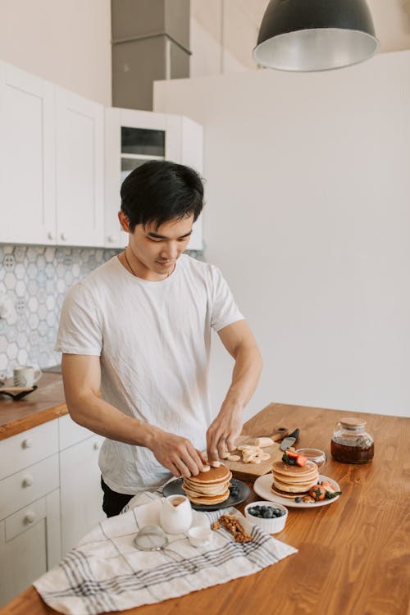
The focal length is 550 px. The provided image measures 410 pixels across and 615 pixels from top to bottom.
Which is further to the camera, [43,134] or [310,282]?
[310,282]

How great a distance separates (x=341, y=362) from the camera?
10.5 ft

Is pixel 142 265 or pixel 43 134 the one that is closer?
pixel 142 265

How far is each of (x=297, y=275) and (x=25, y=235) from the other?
63.8 inches

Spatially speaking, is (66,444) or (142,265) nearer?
(142,265)

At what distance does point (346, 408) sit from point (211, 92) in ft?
6.92

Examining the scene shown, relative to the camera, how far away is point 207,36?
13.6 feet

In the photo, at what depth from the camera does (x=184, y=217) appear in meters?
1.45

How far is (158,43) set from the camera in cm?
350

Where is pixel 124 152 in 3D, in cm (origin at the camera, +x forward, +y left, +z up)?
(306, 45, 87)

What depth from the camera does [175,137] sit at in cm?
322

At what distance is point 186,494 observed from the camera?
130 centimetres

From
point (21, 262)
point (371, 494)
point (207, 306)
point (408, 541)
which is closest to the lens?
point (408, 541)

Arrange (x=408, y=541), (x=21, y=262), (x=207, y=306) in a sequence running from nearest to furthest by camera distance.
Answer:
(x=408, y=541)
(x=207, y=306)
(x=21, y=262)

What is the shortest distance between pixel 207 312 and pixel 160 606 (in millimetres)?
938

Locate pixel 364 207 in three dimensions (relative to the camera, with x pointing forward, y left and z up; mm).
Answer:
(3115, -908, 572)

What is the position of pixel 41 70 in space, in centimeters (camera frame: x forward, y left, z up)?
(293, 88, 127)

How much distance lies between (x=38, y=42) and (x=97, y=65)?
57cm

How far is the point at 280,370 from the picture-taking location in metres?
3.37

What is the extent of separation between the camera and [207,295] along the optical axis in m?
1.70

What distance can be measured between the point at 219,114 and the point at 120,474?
8.26 ft

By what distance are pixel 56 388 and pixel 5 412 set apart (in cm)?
42

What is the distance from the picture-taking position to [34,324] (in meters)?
2.95
